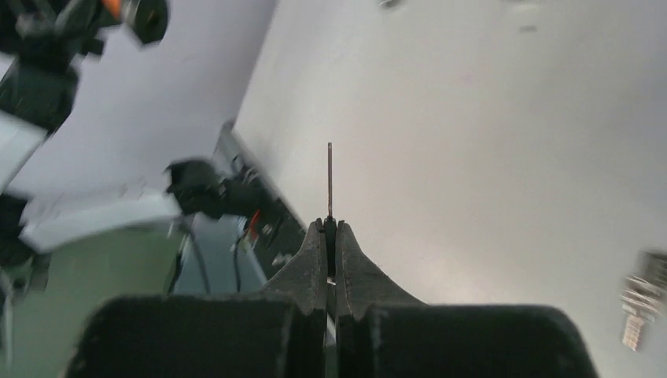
camera proximity pixel (131, 209) vs pixel (628, 37) ... Pixel (628, 37).
pixel (540, 105) z-depth ... 26.2 cm.
pixel (150, 67) to pixel (185, 109) dist ... 10.9 cm.
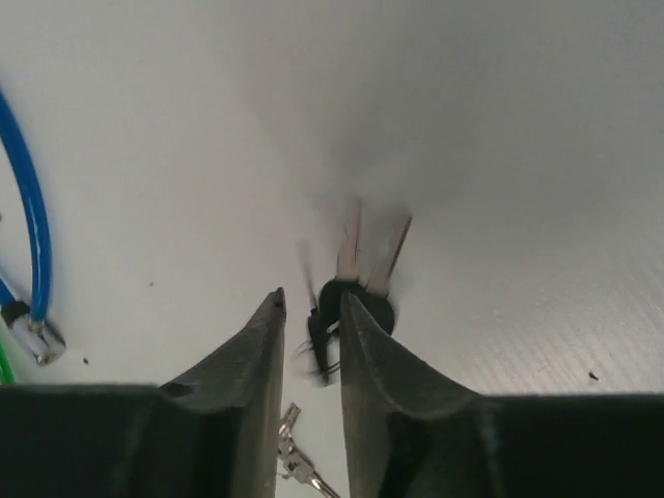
camera proximity pixel (293, 212) vs pixel (502, 251) ... Pixel (502, 251).
pixel (203, 261) z-depth ... 23.3 cm.
pixel (307, 315) to pixel (502, 251) dist ... 9.3 cm.
